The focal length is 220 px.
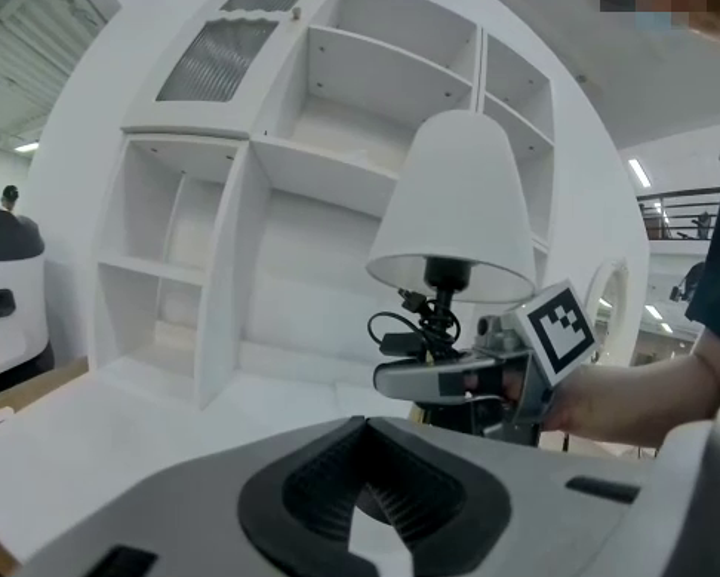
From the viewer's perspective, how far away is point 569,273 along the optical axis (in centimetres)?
78.7

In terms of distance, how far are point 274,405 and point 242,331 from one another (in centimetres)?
23.0

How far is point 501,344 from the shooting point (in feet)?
0.537

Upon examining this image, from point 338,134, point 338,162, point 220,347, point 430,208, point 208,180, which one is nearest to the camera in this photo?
point 430,208

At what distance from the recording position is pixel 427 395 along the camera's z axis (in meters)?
0.164

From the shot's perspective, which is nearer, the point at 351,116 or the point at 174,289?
the point at 174,289

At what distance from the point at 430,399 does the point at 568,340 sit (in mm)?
120

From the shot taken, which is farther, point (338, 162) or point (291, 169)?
point (291, 169)

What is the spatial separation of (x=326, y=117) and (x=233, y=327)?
0.629 m

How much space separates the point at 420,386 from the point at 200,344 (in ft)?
1.207

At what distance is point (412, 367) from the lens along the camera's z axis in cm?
18.0

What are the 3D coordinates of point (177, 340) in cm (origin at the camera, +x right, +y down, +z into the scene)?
(-52.4, 13.5, 52.8)

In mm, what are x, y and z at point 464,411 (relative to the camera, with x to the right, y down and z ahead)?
(98, 114, 178)

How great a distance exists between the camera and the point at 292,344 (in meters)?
0.611

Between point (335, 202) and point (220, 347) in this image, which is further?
point (335, 202)

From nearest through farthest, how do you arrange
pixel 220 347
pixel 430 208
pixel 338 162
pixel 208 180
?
pixel 430 208 → pixel 338 162 → pixel 220 347 → pixel 208 180

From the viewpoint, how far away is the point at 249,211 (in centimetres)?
44.4

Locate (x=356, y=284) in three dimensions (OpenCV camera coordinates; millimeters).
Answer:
(-11, -13, 635)

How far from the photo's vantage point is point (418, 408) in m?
0.199

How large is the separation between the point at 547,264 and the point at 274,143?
650mm

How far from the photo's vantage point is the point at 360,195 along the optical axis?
0.496 meters

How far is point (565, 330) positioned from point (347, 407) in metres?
0.483

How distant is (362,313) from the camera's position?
64.2cm
